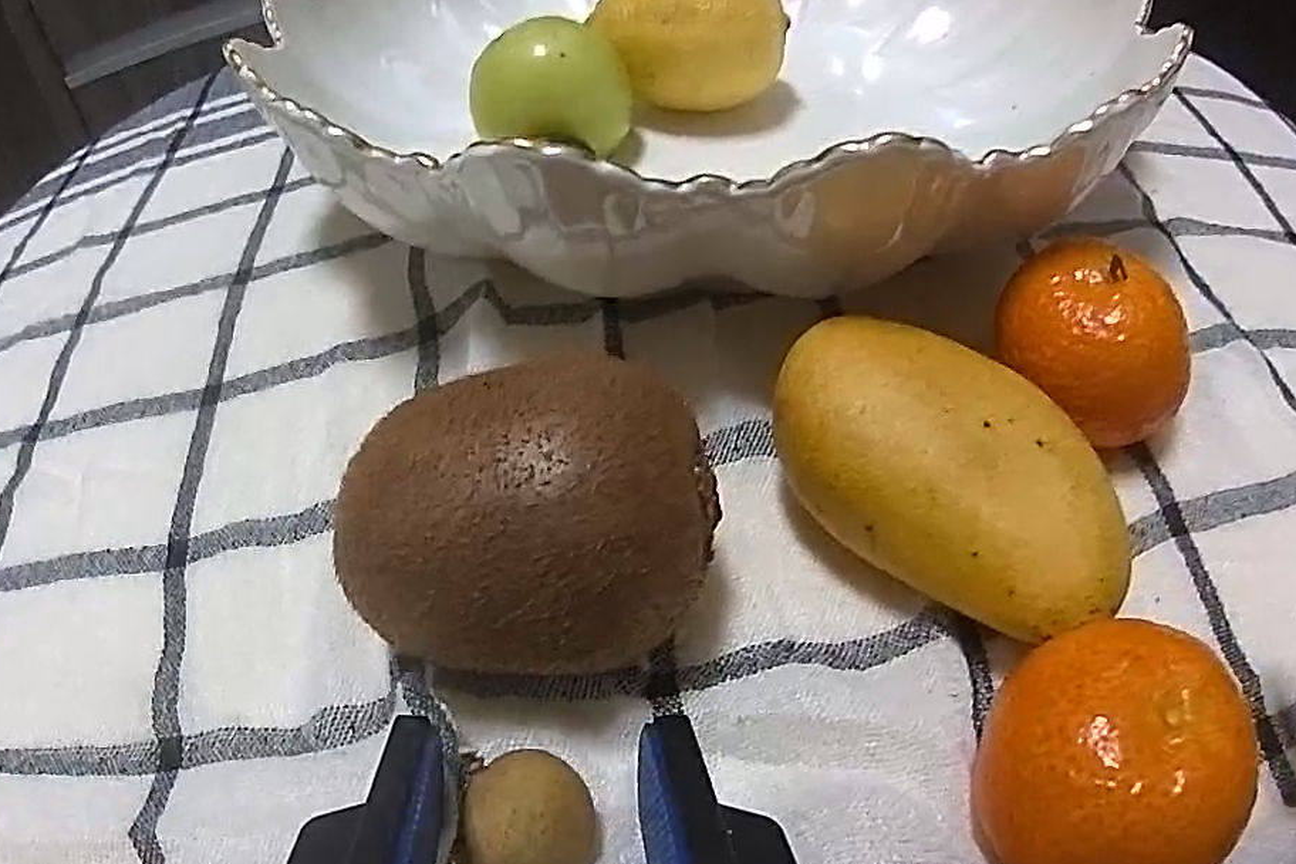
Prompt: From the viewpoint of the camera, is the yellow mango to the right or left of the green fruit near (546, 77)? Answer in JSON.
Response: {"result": "right"}

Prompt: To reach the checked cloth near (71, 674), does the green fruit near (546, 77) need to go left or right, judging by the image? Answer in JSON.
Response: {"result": "left"}

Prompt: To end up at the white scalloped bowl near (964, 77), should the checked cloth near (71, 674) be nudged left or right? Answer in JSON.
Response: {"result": "right"}

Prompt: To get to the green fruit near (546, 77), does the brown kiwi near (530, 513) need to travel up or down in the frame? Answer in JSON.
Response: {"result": "up"}

